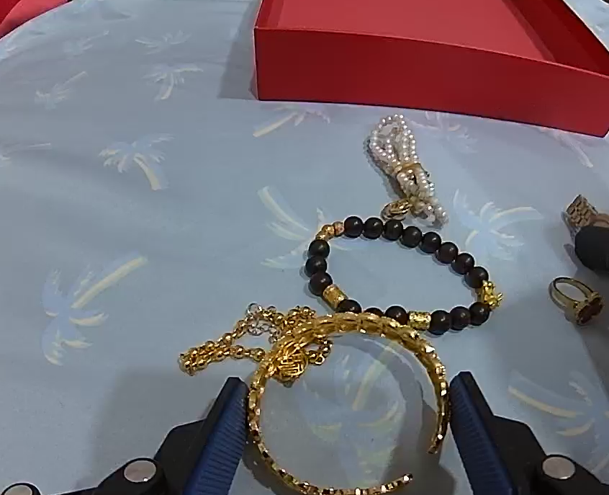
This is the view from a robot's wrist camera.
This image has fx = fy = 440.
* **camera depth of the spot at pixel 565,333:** 0.146 m
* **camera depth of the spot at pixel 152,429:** 0.121 m
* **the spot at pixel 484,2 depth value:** 0.371 m
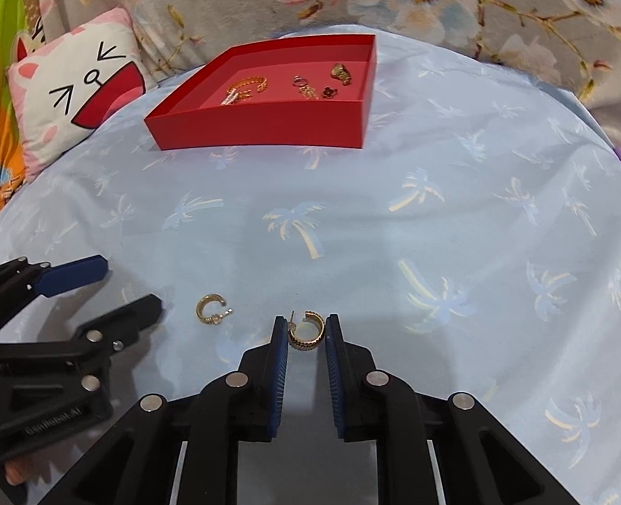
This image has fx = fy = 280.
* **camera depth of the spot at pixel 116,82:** 0.409 m
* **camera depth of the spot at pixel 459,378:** 0.109 m
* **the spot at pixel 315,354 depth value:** 0.126 m
